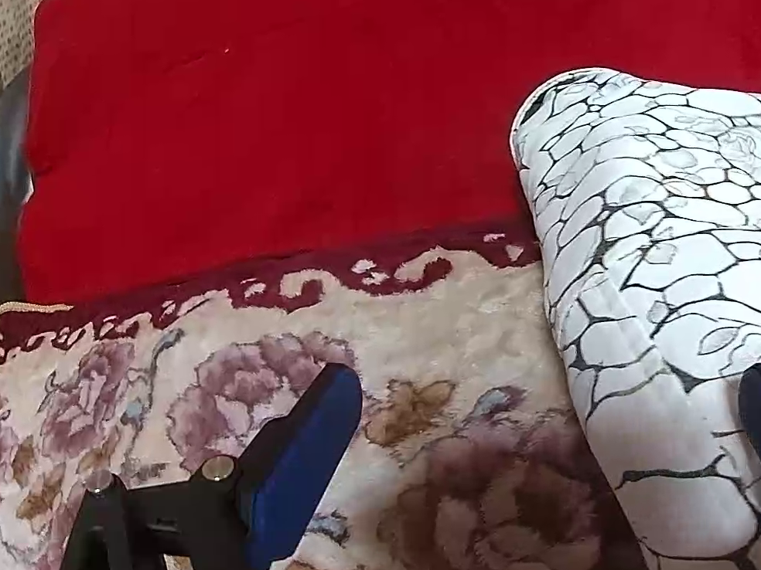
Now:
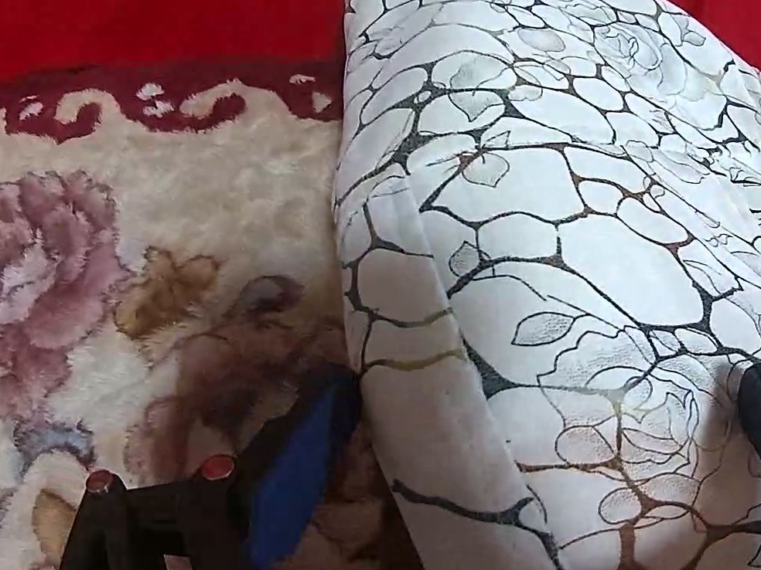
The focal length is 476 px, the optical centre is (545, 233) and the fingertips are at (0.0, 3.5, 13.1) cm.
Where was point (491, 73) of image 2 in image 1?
[648, 190]
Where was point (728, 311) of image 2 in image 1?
out of view
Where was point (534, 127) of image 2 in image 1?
[687, 223]
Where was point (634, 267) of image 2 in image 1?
out of view
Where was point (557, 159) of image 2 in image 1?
[709, 238]
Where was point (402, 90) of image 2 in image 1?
[587, 216]
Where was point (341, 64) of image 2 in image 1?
[526, 213]
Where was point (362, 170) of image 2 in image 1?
[569, 277]
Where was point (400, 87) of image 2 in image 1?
[585, 214]
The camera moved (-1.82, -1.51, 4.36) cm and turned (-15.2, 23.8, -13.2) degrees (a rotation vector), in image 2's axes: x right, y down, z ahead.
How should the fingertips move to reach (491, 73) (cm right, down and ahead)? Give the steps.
Match in image 1: (648, 190)
Lens distortion: too large to triangulate
Estimated depth ≈ 13.5 cm
Right of the camera ≈ -1.6 cm
Down from the camera ≈ -4.7 cm
From the fingertips = (right, down, depth) - fingertips = (-1.6, -4.7, 13.5) - (0.0, 3.5, 13.1) = (-1.6, -8.2, 0.4) cm
Is that point where the fingertips would close? no
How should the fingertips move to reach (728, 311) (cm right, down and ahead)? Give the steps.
Match in image 1: out of view, so can't triangulate
Estimated depth ≈ 12.0 cm
Right of the camera ≈ 4.9 cm
Down from the camera ≈ 2.1 cm
From the fingertips = (right, down, depth) - fingertips = (4.9, 2.1, 12.0) - (0.0, 3.5, 13.1) = (4.9, -1.4, -1.1) cm
Is that point where the fingertips would close? maybe
